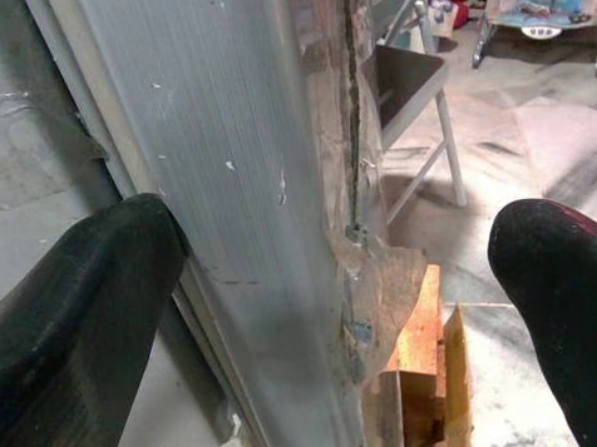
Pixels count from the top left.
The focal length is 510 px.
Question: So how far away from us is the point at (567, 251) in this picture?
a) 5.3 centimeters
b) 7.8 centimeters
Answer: b) 7.8 centimeters

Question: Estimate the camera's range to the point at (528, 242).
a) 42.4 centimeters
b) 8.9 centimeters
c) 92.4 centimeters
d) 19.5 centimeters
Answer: b) 8.9 centimeters

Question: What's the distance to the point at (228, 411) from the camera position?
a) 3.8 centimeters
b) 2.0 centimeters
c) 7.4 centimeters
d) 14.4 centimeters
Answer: d) 14.4 centimeters

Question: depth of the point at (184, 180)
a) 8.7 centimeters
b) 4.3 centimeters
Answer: a) 8.7 centimeters

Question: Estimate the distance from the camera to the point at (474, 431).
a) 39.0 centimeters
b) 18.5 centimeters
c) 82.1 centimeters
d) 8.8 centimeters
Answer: c) 82.1 centimeters

